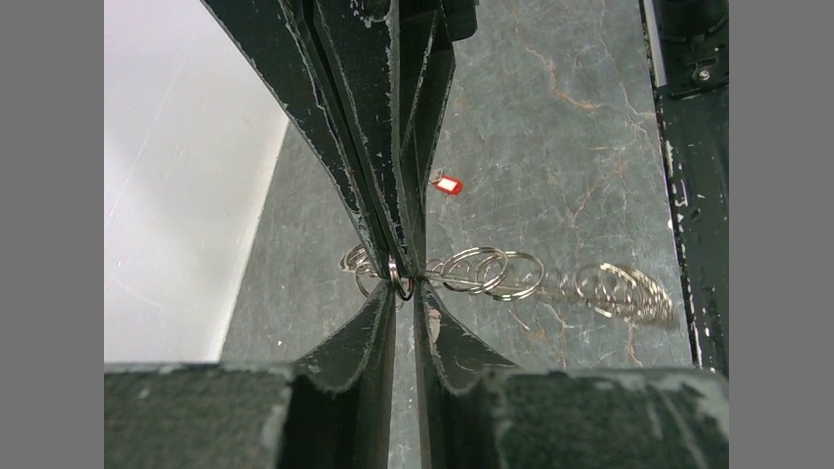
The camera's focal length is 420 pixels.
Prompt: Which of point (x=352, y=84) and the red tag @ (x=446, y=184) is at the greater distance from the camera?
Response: The red tag @ (x=446, y=184)

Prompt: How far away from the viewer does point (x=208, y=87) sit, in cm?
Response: Around 82.0 cm

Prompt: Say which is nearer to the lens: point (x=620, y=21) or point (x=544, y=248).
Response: Point (x=544, y=248)

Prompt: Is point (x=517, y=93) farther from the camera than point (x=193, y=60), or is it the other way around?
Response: Point (x=193, y=60)

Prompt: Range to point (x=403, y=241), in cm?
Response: Around 12.4 cm

